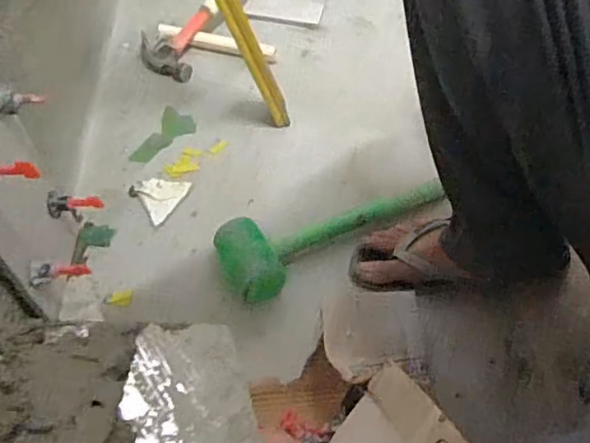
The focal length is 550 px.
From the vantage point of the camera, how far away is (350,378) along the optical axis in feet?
1.611

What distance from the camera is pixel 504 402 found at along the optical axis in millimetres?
600

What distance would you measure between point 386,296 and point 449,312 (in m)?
0.123

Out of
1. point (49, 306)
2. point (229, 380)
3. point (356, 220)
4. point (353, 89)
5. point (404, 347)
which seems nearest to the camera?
point (229, 380)

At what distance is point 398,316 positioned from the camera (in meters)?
0.588

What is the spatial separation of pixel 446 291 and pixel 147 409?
20.92 inches

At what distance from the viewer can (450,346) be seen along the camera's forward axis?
0.646m

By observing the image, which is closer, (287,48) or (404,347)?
(404,347)

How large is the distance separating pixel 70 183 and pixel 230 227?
23.6 cm

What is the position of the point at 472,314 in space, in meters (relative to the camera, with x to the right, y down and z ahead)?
(0.222, 0.115, 0.668)

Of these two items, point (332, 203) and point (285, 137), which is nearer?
point (332, 203)

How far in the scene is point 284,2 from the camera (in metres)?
1.144

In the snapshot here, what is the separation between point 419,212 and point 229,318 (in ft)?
0.950

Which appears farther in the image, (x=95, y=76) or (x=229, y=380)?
(x=95, y=76)

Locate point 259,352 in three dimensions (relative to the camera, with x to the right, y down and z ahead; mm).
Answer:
(-40, 155, 653)

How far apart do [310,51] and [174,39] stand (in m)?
0.243

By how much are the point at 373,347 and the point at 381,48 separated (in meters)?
0.690

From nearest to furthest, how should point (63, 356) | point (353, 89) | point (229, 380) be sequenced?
point (63, 356) < point (229, 380) < point (353, 89)

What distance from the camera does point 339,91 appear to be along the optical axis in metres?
0.993

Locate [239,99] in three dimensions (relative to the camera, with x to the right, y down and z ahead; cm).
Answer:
(-9.4, -21.0, 98.1)

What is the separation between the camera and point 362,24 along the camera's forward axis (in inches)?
43.31

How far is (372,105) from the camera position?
0.970 meters

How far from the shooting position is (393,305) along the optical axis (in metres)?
0.593
